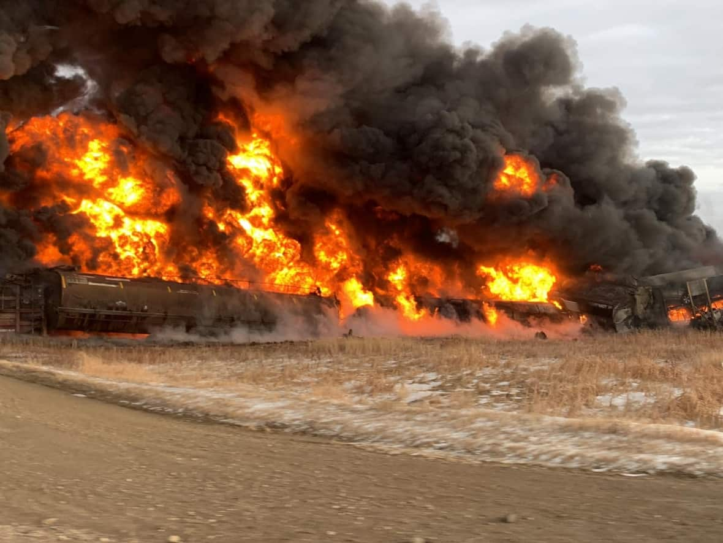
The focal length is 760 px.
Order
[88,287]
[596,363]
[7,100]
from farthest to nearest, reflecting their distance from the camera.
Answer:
1. [7,100]
2. [88,287]
3. [596,363]

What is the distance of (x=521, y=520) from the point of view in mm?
6691

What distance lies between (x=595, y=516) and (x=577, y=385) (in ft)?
31.7

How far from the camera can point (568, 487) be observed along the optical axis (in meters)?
8.24

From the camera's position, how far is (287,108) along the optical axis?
49.2m

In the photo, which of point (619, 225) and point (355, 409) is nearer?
point (355, 409)

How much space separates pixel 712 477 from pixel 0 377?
1684 centimetres

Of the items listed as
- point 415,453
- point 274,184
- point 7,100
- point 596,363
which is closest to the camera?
point 415,453

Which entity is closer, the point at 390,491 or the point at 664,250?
the point at 390,491

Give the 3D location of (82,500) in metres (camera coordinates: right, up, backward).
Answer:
(-2.67, -2.18, -7.26)

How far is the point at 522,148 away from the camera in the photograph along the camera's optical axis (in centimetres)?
5247

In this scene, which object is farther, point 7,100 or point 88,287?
point 7,100

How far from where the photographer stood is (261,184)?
171 feet

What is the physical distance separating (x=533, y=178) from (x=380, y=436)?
132 feet

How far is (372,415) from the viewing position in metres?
13.3

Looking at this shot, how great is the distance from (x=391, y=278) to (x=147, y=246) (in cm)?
1878

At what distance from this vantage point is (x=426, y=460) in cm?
1002

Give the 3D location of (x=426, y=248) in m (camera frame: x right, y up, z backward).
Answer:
(4.85, 1.75, -57.03)

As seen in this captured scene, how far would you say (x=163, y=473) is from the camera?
877 centimetres

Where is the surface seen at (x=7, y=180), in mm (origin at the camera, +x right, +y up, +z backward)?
(-19750, 5053, -42344)

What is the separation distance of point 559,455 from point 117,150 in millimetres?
40480

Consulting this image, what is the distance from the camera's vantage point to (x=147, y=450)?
1027 cm

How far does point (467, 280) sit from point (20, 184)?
1200 inches
